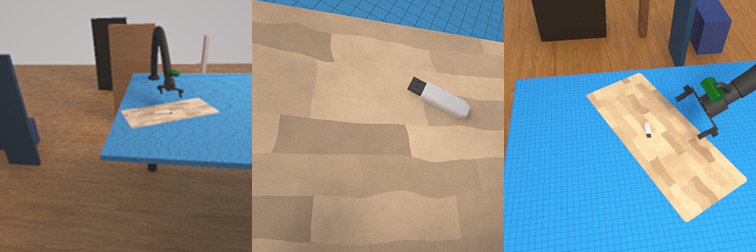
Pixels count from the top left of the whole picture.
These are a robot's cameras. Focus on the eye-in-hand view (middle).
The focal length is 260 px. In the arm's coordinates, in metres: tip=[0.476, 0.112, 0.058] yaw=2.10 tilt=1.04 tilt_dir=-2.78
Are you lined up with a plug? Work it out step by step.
Plug: at (439, 98)
Spot straight below the gripper: (361, 206)
Offset right in the image ~ 0.050 m
Offset up in the image ~ 0.082 m
Image right, in the arm's axes = (cos(yaw), sin(yaw)) = (cos(2.10), sin(2.10)) = (-0.505, 0.863)
Image up, in the arm's axes = (-sin(yaw), cos(yaw)) = (-0.863, -0.505)
Move = offset right * image right + offset up * image up = 0.050 * (-0.505, 0.863) + 0.082 * (-0.863, -0.505) = (-0.096, 0.002) m
Goal = tip + move = (0.476, 0.112) + (-0.096, 0.002) = (0.380, 0.114) m
Length of the move = sqrt((-0.096)**2 + 0.002**2) = 0.096 m
Lined up (within 0.02 m)? 0.096 >= 0.02, so no
